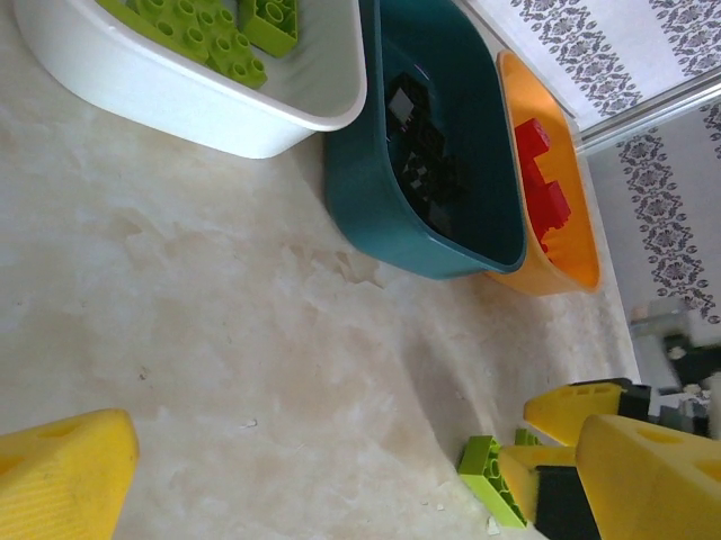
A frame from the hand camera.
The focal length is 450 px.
Suppose a robot drags the white tub located at x=118, y=70 a little to the right. Relative to the image, is that away from the centre or toward the centre?
A) away from the centre
B) toward the centre
-> B
Does the left side of the frame lie nearer to the white tub located at x=118, y=70 than the right side does?
A) no
B) yes
-> B
